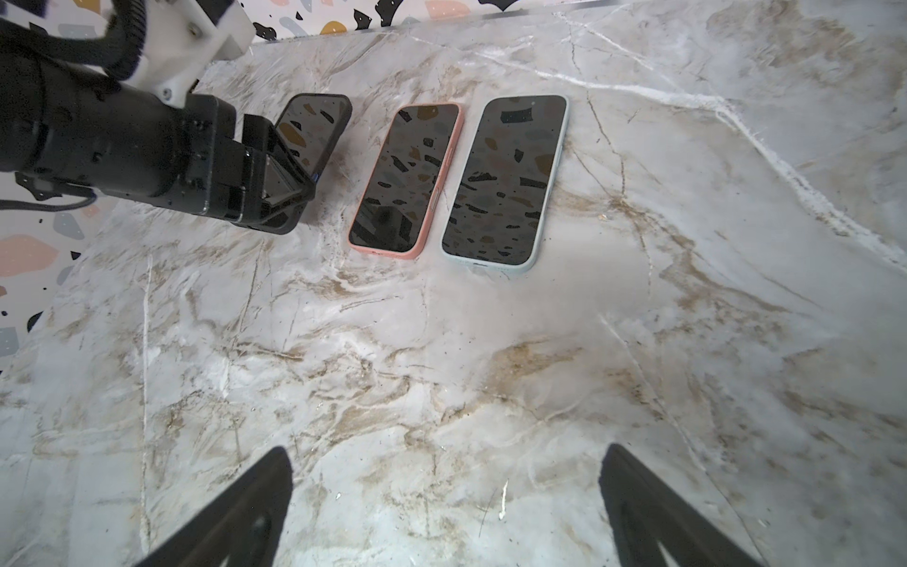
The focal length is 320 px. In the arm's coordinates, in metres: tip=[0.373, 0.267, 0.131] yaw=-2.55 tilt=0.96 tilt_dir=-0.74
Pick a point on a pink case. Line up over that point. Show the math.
Pink case: pixel (411, 254)
Going straight down, the gripper lands at: (506, 454)
Offset right in the image ≈ -0.063 m
Offset up in the image ≈ 0.135 m
Image right, in the arm's axes = (cos(yaw), sin(yaw)) = (cos(-2.55), sin(-2.55)) = (-0.830, -0.558)
Image up, in the arm's axes = (-sin(yaw), cos(yaw)) = (0.558, -0.830)
Move = offset right × image right + offset up × image up = -0.063 × (-0.830, -0.558) + 0.135 × (0.558, -0.830) = (0.128, -0.077) m
Target = tip + move = (0.373, 0.267) + (0.128, -0.077) = (0.501, 0.190) m
Length of the move = √(0.128² + (-0.077)²) = 0.149 m
Lined up before the move (within 0.02 m)? 0.149 ≥ 0.02, so no
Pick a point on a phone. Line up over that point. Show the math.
Phone: pixel (389, 231)
Going straight down, the gripper lands at: (506, 454)
Offset right in the image ≈ -0.081 m
Offset up in the image ≈ 0.157 m
Image right, in the arm's axes = (cos(yaw), sin(yaw)) = (cos(-2.55), sin(-2.55)) = (-0.830, -0.558)
Image up, in the arm's axes = (-sin(yaw), cos(yaw)) = (0.558, -0.830)
Move = offset right × image right + offset up × image up = -0.081 × (-0.830, -0.558) + 0.157 × (0.558, -0.830) = (0.155, -0.085) m
Target = tip + move = (0.373, 0.267) + (0.155, -0.085) = (0.528, 0.182) m
Length of the move = √(0.155² + (-0.085)²) = 0.177 m
Lined up before the move (within 0.02 m)? 0.177 ≥ 0.02, so no
